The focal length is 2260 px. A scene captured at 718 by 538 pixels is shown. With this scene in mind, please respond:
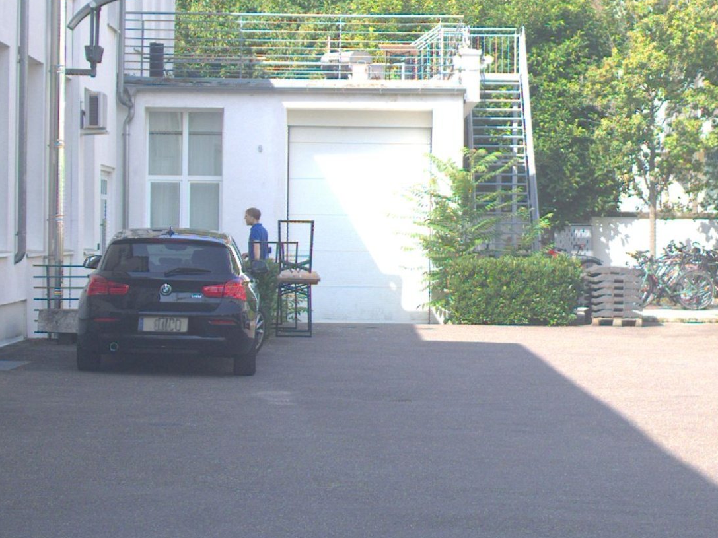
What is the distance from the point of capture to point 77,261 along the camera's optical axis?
29.3 m

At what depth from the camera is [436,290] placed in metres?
38.6

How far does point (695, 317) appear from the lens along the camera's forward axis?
3948 centimetres

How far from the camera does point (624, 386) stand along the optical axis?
22.7 metres

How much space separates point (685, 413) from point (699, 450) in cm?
266

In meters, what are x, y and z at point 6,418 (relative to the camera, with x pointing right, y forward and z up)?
(-2.57, 16.57, -1.08)

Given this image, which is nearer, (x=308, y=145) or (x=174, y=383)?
(x=174, y=383)

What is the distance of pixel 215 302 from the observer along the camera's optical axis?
2198 centimetres

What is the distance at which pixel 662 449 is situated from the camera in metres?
16.1

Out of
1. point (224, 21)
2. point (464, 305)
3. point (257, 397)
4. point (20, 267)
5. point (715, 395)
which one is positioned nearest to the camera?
point (257, 397)

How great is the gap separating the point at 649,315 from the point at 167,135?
8.65 m

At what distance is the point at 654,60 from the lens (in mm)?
44363

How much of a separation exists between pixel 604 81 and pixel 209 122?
13.2 m

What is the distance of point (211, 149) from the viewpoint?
38465 millimetres

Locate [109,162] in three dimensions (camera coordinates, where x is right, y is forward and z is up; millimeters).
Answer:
(-3809, 34697, 1628)

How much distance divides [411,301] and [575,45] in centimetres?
1250

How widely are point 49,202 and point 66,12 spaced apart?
244 centimetres

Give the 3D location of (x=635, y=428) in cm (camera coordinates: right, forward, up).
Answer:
(214, 1755, -123)

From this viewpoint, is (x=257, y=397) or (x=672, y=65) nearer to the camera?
(x=257, y=397)

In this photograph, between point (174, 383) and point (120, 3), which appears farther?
point (120, 3)

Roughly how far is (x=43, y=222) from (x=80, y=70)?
2953 mm

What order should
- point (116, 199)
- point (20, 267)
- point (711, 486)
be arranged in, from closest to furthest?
point (711, 486) < point (20, 267) < point (116, 199)

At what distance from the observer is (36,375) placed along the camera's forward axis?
21.0 meters
